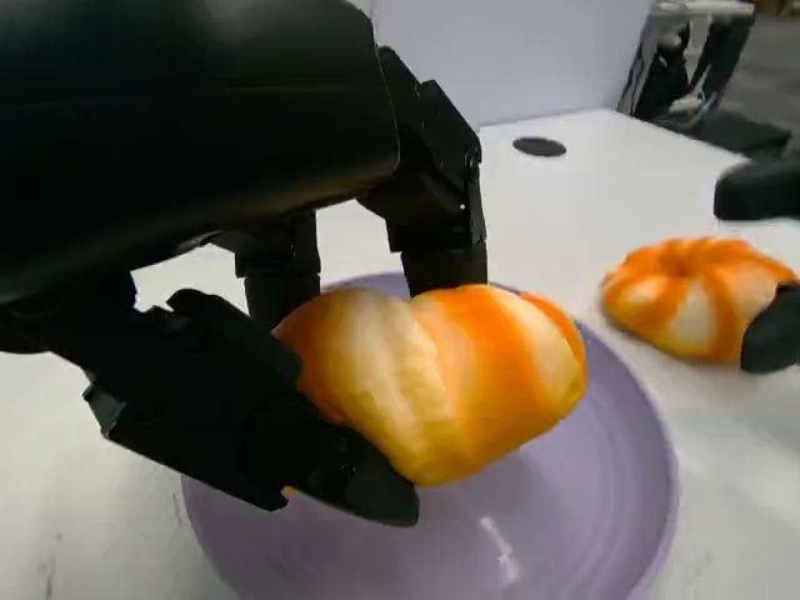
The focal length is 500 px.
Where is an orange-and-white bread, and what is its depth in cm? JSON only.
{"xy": [688, 294], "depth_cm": 26.1}
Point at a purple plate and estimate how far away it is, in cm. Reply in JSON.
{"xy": [568, 519], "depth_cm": 19.9}
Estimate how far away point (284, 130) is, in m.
0.07
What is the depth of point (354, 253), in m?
0.36
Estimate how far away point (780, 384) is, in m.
0.26
